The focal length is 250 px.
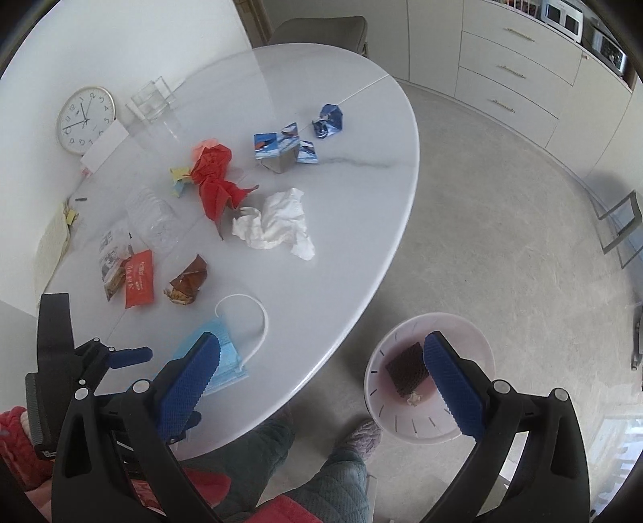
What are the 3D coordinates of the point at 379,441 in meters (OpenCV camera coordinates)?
(0.214, 0.646, 0.724)

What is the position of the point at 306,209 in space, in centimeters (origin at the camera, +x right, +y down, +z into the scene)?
(-1.7, -6.4, 27.8)

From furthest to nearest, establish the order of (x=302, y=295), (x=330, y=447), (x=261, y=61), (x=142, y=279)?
1. (x=330, y=447)
2. (x=261, y=61)
3. (x=142, y=279)
4. (x=302, y=295)

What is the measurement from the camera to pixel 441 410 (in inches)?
16.88

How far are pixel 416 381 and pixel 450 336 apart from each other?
156 millimetres

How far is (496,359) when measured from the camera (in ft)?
2.508

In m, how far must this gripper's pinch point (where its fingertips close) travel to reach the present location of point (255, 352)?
0.126

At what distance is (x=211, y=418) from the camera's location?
204 millimetres

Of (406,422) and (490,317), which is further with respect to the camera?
(490,317)

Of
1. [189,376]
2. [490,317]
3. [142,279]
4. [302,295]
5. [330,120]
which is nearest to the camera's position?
[189,376]

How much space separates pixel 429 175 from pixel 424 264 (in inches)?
20.43

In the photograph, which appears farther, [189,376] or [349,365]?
[349,365]

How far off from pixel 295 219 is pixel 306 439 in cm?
89.8

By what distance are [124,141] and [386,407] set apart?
1.080 metres

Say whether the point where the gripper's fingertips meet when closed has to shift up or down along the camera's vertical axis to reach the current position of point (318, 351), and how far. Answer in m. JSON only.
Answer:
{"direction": "down", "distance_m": 0.041}

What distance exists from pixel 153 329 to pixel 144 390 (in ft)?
0.826

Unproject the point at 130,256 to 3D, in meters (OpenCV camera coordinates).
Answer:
(-0.283, -0.013, 0.288)

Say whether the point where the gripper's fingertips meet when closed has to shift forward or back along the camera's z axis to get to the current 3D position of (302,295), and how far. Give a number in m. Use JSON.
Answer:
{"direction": "forward", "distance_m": 0.110}

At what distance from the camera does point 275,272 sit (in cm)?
25.5

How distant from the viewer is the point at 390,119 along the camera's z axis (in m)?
0.320

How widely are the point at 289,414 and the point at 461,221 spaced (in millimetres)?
1124

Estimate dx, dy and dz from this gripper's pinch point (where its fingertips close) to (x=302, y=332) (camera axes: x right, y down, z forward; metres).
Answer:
(-0.018, 0.026, 0.096)

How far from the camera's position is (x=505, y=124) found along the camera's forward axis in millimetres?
1179

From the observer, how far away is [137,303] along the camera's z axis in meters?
0.259

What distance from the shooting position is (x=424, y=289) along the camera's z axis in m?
0.940

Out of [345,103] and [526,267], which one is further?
[526,267]

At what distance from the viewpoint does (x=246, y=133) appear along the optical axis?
1.205 feet
